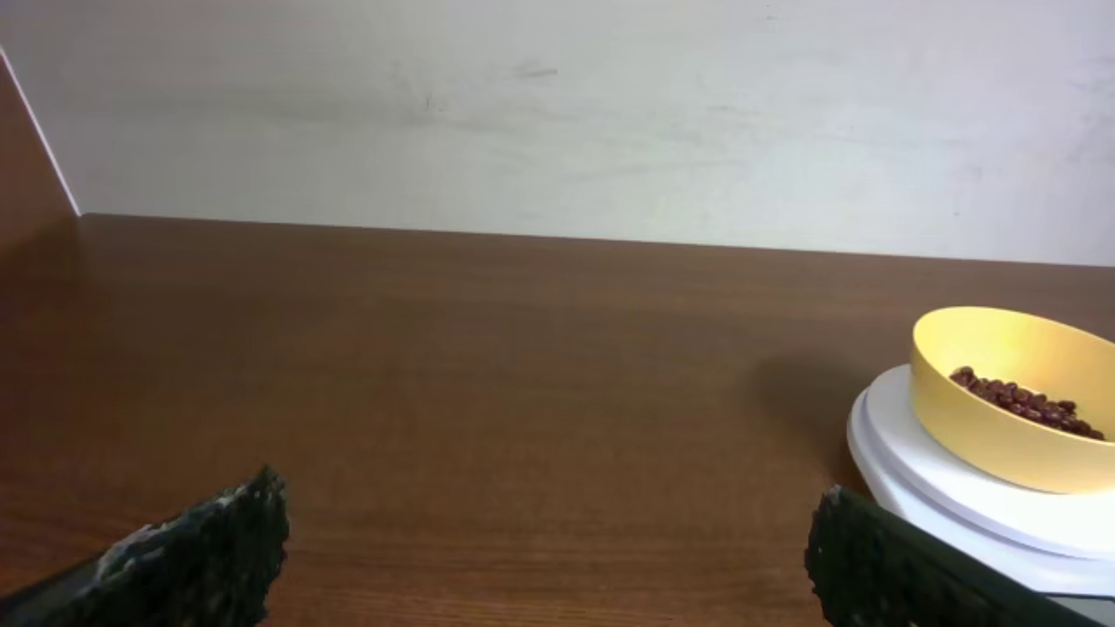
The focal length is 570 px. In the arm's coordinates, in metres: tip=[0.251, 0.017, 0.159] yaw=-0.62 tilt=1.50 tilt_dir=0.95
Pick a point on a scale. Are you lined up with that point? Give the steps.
Scale: pixel (1039, 533)
Spot straight below the gripper: below the image
Error right in the image ≈ 0.232 m
Error up in the image ≈ 0.112 m
Image right, in the arm's axes = (cos(yaw), sin(yaw)) = (cos(-0.62), sin(-0.62)) = (0.814, -0.581)
Image up, in the arm's axes = (-sin(yaw), cos(yaw)) = (0.581, 0.814)
Move = error right × image right + error up × image up = 0.232 × (0.814, -0.581) + 0.112 × (0.581, 0.814) = (0.254, -0.044) m
Target = tip + move = (0.251, 0.017) + (0.254, -0.044) = (0.505, -0.027) m
Distance to move = √(0.254² + (-0.044)²) = 0.258 m
Lined up (within 0.02 m)? 0.258 ≥ 0.02, so no
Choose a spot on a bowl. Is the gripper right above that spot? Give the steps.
Bowl: pixel (1023, 349)
Spot straight below the gripper: below the image
Error right in the image ≈ 0.285 m
Error up in the image ≈ 0.217 m
Image right, in the arm's axes = (cos(yaw), sin(yaw)) = (cos(-0.62), sin(-0.62)) = (0.814, -0.581)
Image up, in the arm's axes = (-sin(yaw), cos(yaw)) = (0.581, 0.814)
Move = error right × image right + error up × image up = 0.285 × (0.814, -0.581) + 0.217 × (0.581, 0.814) = (0.358, 0.011) m
Target = tip + move = (0.251, 0.017) + (0.358, 0.011) = (0.609, 0.028) m
Distance to move = √(0.358² + 0.011²) = 0.358 m
Lined up (within 0.02 m)? 0.358 ≥ 0.02, so no
